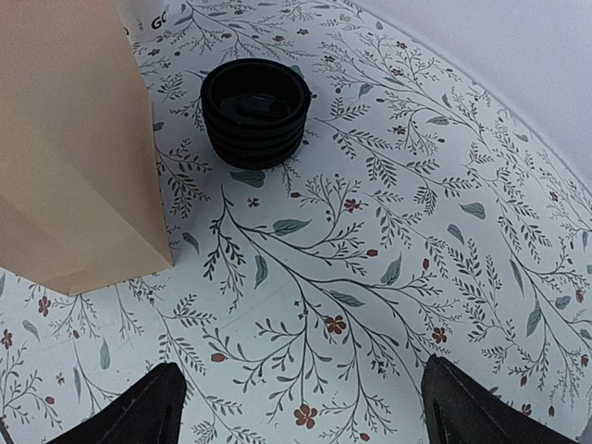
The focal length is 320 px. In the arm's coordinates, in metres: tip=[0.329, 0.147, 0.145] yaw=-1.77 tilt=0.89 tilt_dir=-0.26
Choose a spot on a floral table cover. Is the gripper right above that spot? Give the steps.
Floral table cover: at (422, 230)
Spot straight below the gripper: (289, 369)
Error right in the image ≈ 0.122 m
Error up in the image ≈ 0.113 m
Image right, in the arm's axes = (cos(yaw), sin(yaw)) = (cos(-1.77), sin(-1.77)) = (-0.198, -0.980)
Image up, in the arm's axes = (-sin(yaw), cos(yaw)) = (0.980, -0.198)
Move = error right · image right + error up · image up = 0.122 · (-0.198, -0.980) + 0.113 · (0.980, -0.198) = (0.087, -0.142) m
Target = tip + move = (0.329, 0.147) + (0.087, -0.142) = (0.416, 0.005) m
Length of the move = √(0.087² + (-0.142)²) = 0.167 m
Lined up (within 0.02 m)? 0.167 ≥ 0.02, so no
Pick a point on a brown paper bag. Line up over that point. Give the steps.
Brown paper bag: at (83, 224)
Spot straight below the gripper: (289, 369)
Error right in the image ≈ -0.118 m
Error up in the image ≈ 0.071 m
Image right, in the arm's axes = (cos(yaw), sin(yaw)) = (cos(-1.77), sin(-1.77)) = (-0.198, -0.980)
Image up, in the arm's axes = (-sin(yaw), cos(yaw)) = (0.980, -0.198)
Move = error right · image right + error up · image up = -0.118 · (-0.198, -0.980) + 0.071 · (0.980, -0.198) = (0.093, 0.102) m
Target = tip + move = (0.329, 0.147) + (0.093, 0.102) = (0.422, 0.249) m
Length of the move = √(0.093² + 0.102²) = 0.138 m
Already lined up (within 0.02 m)? 0.138 ≥ 0.02, so no
